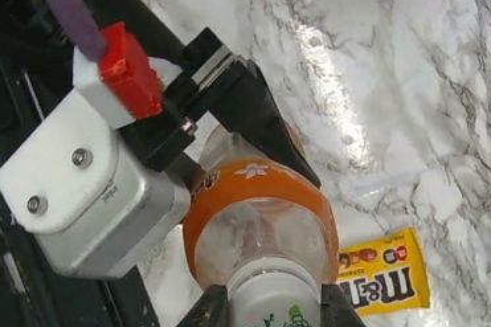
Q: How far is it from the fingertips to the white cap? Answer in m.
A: Around 0.010 m.
